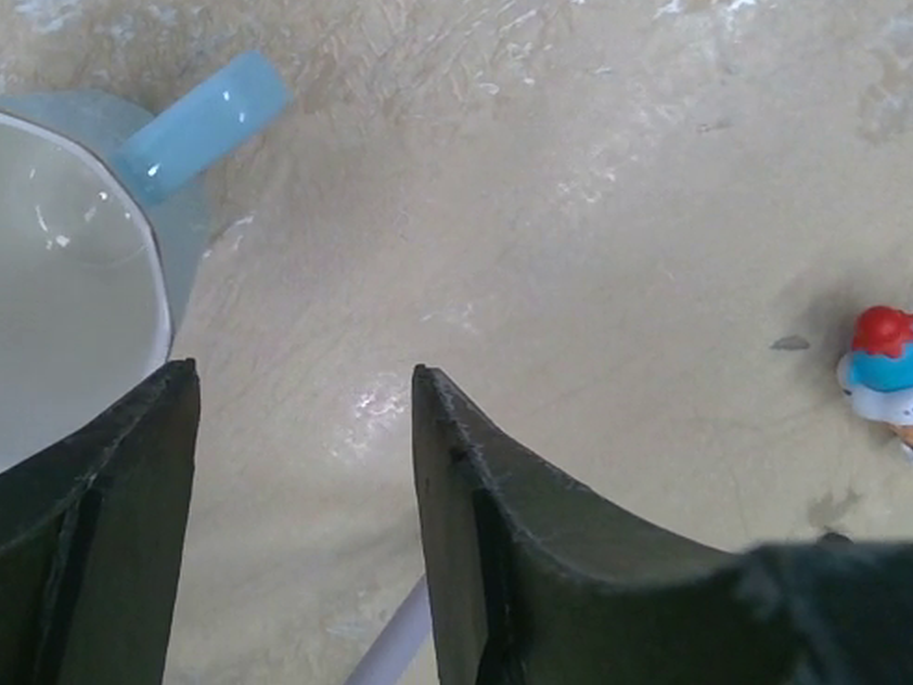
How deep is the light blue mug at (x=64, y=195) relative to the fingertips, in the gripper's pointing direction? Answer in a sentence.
The forward distance from the fingertips along the gripper's axis to the light blue mug at (x=64, y=195) is 11.1 centimetres.
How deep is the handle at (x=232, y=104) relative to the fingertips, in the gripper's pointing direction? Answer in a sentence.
The forward distance from the fingertips along the gripper's axis to the handle at (x=232, y=104) is 5.4 centimetres.
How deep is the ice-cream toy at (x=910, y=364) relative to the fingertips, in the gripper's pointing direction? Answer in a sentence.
The forward distance from the fingertips along the gripper's axis to the ice-cream toy at (x=910, y=364) is 6.6 centimetres.
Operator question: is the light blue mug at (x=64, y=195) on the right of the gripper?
no
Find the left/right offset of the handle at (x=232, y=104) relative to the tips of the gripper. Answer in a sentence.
The TCP must translate sideways to align with the handle at (x=232, y=104), by 1.6 centimetres left.
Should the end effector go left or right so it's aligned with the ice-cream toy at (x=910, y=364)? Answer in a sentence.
Compared with the jaws, the ice-cream toy at (x=910, y=364) is off to the right.
